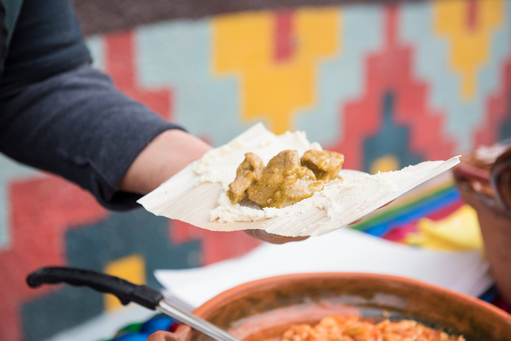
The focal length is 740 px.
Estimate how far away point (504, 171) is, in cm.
57.8
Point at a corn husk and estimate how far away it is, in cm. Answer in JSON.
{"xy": [301, 223], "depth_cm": 47.8}
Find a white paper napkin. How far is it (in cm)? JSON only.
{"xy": [330, 261], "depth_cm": 74.6}
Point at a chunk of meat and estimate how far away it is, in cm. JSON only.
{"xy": [284, 182], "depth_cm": 51.6}
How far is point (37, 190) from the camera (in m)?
0.908
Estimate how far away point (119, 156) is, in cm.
59.8
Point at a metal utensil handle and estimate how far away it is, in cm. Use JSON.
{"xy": [97, 284], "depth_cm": 52.2}
